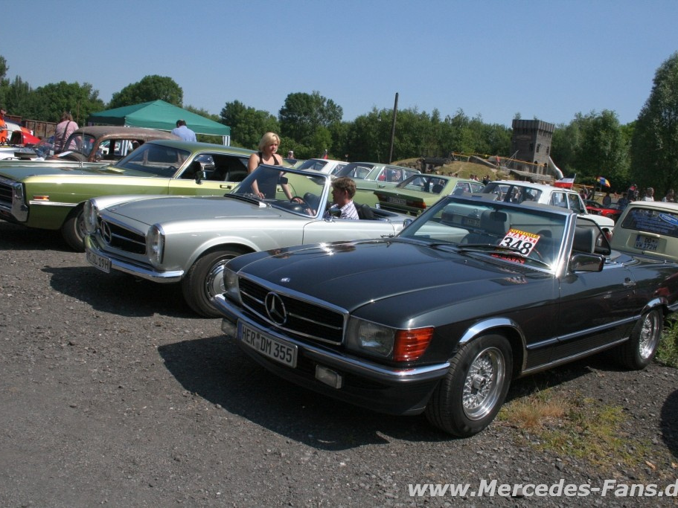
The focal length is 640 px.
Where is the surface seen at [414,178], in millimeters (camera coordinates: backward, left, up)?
(-15402, -1801, 1816)

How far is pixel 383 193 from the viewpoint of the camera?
14524mm

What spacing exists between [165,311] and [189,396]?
6.95 feet

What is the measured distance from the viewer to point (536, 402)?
4905 mm

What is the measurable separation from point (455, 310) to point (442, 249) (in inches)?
51.8

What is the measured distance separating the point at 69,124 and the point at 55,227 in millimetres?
6899

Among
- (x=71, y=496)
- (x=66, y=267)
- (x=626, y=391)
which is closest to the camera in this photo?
(x=71, y=496)

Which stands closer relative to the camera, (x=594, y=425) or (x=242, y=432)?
(x=242, y=432)

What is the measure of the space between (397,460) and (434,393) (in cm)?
45

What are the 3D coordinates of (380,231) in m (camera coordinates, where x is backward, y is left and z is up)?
(-7.12, -0.46, 0.25)

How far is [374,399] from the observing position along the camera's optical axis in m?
3.75

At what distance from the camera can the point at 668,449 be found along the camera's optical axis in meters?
4.45

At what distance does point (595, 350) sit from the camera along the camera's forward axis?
528 cm

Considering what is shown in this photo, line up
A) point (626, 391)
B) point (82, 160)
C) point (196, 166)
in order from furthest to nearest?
point (82, 160)
point (196, 166)
point (626, 391)

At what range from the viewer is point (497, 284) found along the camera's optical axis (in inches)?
170

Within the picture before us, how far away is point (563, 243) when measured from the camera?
4.95m

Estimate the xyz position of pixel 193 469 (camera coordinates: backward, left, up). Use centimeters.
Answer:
(-340, 76, -113)

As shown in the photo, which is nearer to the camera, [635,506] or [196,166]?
[635,506]

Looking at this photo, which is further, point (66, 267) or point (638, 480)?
point (66, 267)

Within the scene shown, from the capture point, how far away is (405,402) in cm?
376

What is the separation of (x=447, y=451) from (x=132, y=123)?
2179 centimetres

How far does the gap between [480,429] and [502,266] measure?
123 centimetres

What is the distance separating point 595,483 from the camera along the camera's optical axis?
3.81 metres
